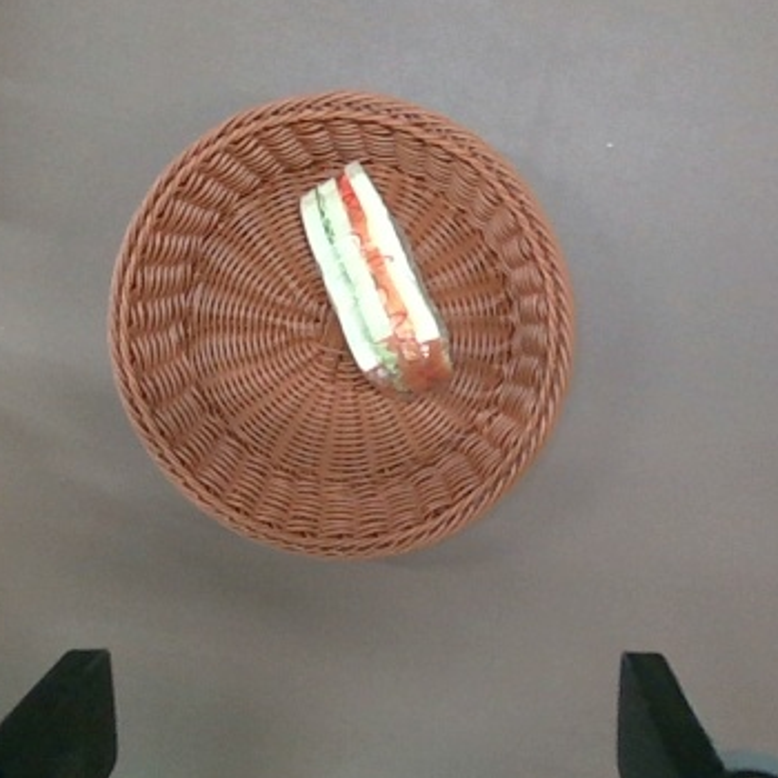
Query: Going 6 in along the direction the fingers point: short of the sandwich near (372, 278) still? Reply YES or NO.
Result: YES
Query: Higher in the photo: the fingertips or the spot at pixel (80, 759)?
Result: The fingertips are higher in the photo.
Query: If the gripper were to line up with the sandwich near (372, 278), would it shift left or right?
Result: Left, judging by the image.
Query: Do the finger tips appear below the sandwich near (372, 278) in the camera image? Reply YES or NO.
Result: YES.
